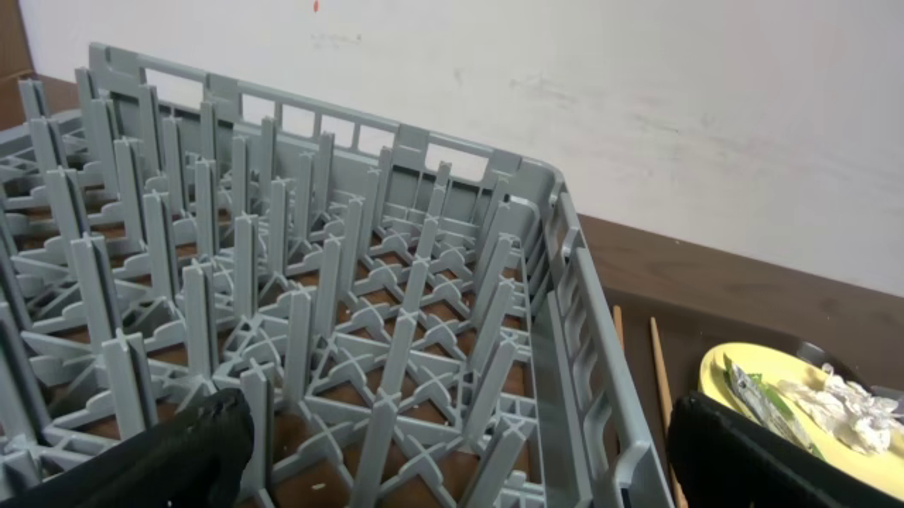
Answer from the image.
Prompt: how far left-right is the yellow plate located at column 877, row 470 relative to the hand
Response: Right by 31.9 centimeters.

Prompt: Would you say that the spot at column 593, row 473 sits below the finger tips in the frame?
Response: Yes.

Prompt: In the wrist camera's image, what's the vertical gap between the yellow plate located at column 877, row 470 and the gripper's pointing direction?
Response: Down by 22.5 centimeters.

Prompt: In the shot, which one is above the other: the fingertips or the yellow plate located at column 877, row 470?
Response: The fingertips.

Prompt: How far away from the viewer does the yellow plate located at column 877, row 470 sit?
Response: 34.4 centimeters.

